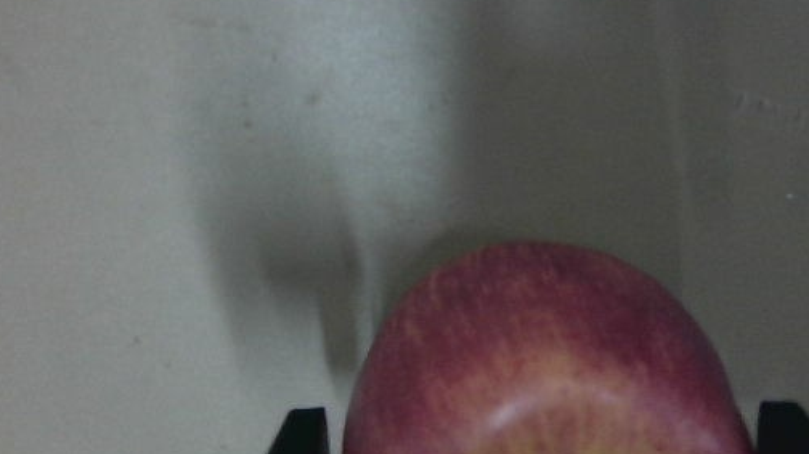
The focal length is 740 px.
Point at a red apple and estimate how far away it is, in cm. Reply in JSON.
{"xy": [543, 397], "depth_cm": 12.1}
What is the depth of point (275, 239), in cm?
16.2
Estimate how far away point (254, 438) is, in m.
0.172
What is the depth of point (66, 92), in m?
0.156
